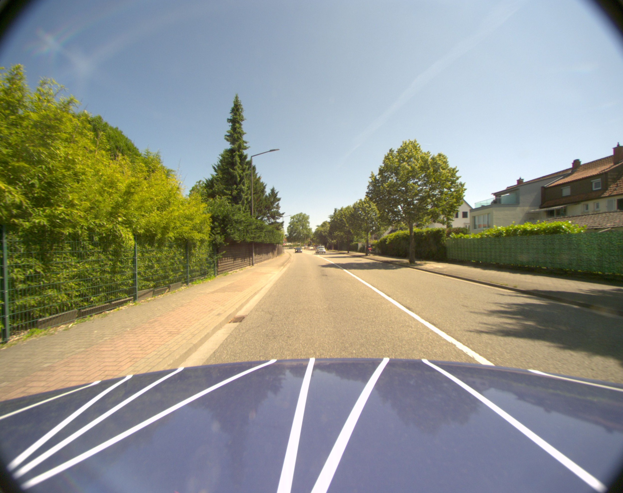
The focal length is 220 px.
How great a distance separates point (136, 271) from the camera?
6163 millimetres

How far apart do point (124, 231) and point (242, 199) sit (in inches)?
499

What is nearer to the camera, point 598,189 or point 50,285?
point 50,285

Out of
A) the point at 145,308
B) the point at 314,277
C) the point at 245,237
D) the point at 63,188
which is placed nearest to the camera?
the point at 63,188

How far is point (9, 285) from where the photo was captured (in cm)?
361

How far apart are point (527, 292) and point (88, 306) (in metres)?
12.0

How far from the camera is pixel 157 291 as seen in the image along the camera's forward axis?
785cm

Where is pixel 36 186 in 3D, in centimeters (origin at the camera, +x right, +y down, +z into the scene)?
(-517, -117, 409)

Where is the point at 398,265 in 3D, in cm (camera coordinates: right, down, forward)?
(608, 117, 1554)

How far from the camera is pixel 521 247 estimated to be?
10.5m

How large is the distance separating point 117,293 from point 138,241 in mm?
1483

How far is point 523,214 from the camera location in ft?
96.8

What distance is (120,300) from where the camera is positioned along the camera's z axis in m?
5.83

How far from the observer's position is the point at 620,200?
919 inches

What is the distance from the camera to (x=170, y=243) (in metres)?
7.66

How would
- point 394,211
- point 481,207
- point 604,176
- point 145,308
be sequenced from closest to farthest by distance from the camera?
point 145,308 < point 394,211 < point 604,176 < point 481,207

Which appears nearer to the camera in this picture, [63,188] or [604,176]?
[63,188]

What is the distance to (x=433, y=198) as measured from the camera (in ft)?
43.2

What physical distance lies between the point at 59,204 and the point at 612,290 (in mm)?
14953

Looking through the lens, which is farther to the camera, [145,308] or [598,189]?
[598,189]

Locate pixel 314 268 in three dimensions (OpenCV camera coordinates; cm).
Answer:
(9, 142, 1579)

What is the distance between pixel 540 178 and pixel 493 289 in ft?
134

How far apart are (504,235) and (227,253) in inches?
586
